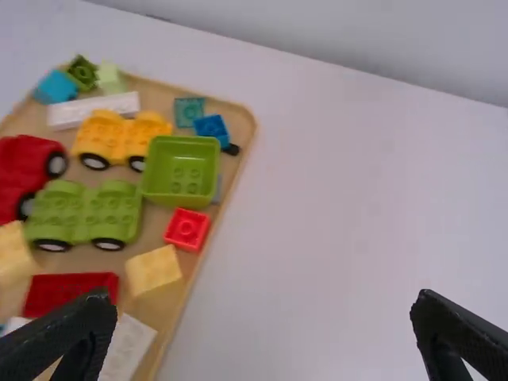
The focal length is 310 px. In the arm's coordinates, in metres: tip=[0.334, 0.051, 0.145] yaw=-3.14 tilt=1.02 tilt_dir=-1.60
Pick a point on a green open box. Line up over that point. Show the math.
Green open box: at (183, 170)
Going straight down, the gripper lands at: (250, 355)
Gap right in the image ≈ -0.069 m
Gap up in the image ≈ 0.159 m
Image right, in the arm's axes = (cos(yaw), sin(yaw)) = (cos(-3.14), sin(-3.14)) = (-1.000, -0.002)
Image up, in the arm's axes = (-sin(yaw), cos(yaw)) = (0.002, -1.000)
Move = gap right × image right + gap up × image up = -0.069 × (-1.000, -0.002) + 0.159 × (0.002, -1.000) = (0.069, -0.159) m
New position = tip + move = (0.334, 0.051) + (0.069, -0.159) = (0.403, -0.108) m
Length of the move = √(0.069² + (-0.159)²) = 0.173 m
Lined up before the move (within 0.02 m)? 0.173 ≥ 0.02, so no
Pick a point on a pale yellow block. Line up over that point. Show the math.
Pale yellow block: at (152, 271)
Going straight down, the gripper lands at: (250, 355)
Gap right in the image ≈ -0.082 m
Gap up in the image ≈ 0.060 m
Image right, in the arm's axes = (cos(yaw), sin(yaw)) = (cos(-3.14), sin(-3.14)) = (-1.000, -0.002)
Image up, in the arm's axes = (-sin(yaw), cos(yaw)) = (0.002, -1.000)
Move = gap right × image right + gap up × image up = -0.082 × (-1.000, -0.002) + 0.060 × (0.002, -1.000) = (0.082, -0.060) m
New position = tip + move = (0.334, 0.051) + (0.082, -0.060) = (0.416, -0.009) m
Length of the move = √(0.082² + (-0.060)²) = 0.102 m
Lined up before the move (within 0.02 m)? 0.102 ≥ 0.02, so no
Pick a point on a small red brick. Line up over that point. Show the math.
Small red brick: at (188, 228)
Going straight down, the gripper lands at: (250, 355)
Gap right in the image ≈ -0.058 m
Gap up in the image ≈ 0.100 m
Image right, in the arm's axes = (cos(yaw), sin(yaw)) = (cos(-3.14), sin(-3.14)) = (-1.000, -0.002)
Image up, in the arm's axes = (-sin(yaw), cos(yaw)) = (0.002, -1.000)
Move = gap right × image right + gap up × image up = -0.058 × (-1.000, -0.002) + 0.100 × (0.002, -1.000) = (0.058, -0.100) m
New position = tip + move = (0.334, 0.051) + (0.058, -0.100) = (0.392, -0.049) m
Length of the move = √(0.058² + (-0.100)²) = 0.116 m
Lined up before the move (within 0.02 m)? 0.116 ≥ 0.02, so no
